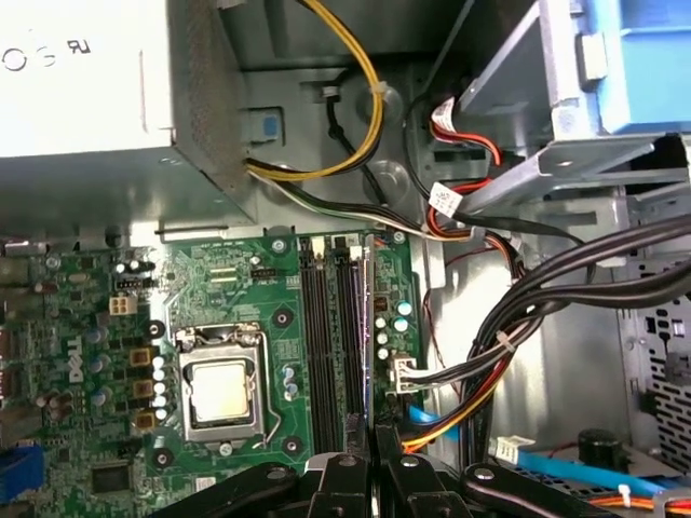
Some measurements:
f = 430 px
Say the depth of the spot at pixel (436, 291).
A) 21.8 inches
B) 10.8 inches
B)
So how far away from us is the slot rails at (320, 326) in this picture?
A) 5.9 inches
B) 9.8 inches
B)
Which one is closer to the lens, the spot at pixel (633, 476) or the spot at pixel (92, 233), in this image?
A) the spot at pixel (92, 233)
B) the spot at pixel (633, 476)
B)
Between the spot at pixel (576, 207) and the spot at pixel (254, 68), which is nearer the lens?
A) the spot at pixel (254, 68)
B) the spot at pixel (576, 207)
B)
